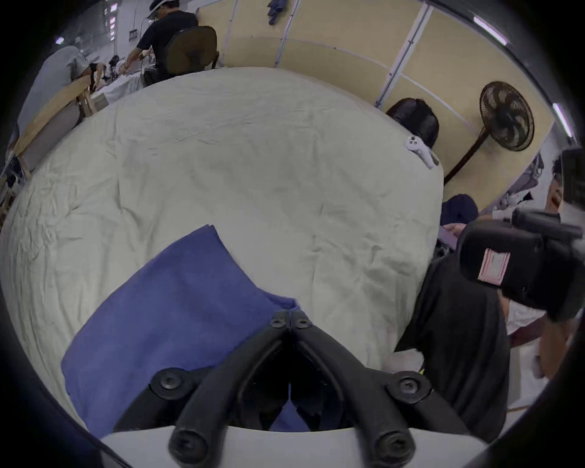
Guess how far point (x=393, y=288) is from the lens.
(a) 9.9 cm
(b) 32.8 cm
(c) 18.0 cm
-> c
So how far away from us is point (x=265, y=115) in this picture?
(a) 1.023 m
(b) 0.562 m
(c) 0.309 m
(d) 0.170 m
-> c
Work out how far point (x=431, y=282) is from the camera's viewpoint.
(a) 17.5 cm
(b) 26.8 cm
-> a
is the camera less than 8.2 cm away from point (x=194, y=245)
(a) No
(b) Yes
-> a
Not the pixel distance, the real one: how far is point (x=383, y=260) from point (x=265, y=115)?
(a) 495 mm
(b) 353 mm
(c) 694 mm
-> b
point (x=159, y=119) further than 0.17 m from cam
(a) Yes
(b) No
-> a
